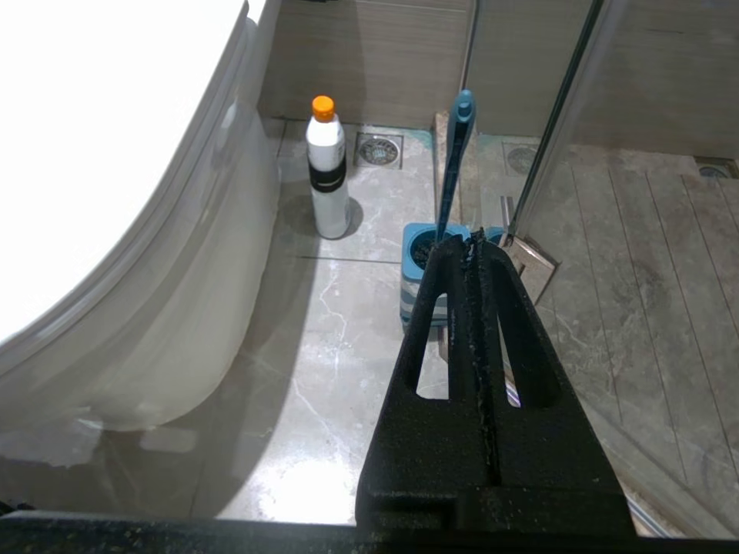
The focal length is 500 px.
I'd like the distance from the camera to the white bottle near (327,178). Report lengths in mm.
797
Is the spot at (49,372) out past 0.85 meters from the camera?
No
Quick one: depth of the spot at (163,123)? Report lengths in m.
0.450
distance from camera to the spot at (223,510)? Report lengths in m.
0.690
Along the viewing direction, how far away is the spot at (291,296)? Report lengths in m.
0.862
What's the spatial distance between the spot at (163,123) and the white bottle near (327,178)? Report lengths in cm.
36.7
